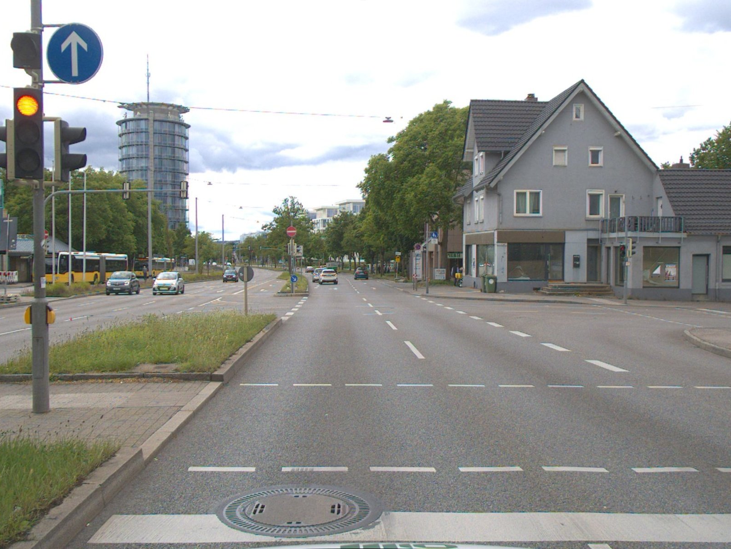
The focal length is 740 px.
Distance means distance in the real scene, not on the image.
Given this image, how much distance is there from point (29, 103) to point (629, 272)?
1483 inches

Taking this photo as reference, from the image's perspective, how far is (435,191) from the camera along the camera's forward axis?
58.0m

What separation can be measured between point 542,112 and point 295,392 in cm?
4295

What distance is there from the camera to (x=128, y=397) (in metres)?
8.60

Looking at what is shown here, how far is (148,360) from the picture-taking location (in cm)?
1068

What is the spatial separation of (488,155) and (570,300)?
13.7m

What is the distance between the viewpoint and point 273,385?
32.1 feet

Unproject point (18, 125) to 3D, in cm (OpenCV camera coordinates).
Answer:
(-349, -142, 738)

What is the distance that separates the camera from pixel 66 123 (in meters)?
7.52

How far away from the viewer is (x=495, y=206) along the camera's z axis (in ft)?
147

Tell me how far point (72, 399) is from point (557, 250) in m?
40.9

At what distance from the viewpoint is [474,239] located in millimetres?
50769

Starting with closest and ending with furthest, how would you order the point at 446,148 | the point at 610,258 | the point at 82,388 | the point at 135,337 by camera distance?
the point at 82,388 → the point at 135,337 → the point at 610,258 → the point at 446,148

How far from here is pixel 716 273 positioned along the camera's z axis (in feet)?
132

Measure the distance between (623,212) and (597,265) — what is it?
3396 mm

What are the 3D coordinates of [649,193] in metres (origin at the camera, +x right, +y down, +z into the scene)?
(16.99, -4.60, 44.21)

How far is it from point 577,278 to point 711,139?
19148 mm

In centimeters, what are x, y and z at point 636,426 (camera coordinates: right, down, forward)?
(275, 147, 753)

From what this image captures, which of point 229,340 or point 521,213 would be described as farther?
point 521,213

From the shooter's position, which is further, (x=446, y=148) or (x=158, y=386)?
(x=446, y=148)

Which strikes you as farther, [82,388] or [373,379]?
[373,379]

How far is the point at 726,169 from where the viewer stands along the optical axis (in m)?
43.5

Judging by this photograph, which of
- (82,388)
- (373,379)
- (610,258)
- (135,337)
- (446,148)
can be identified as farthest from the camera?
(446,148)
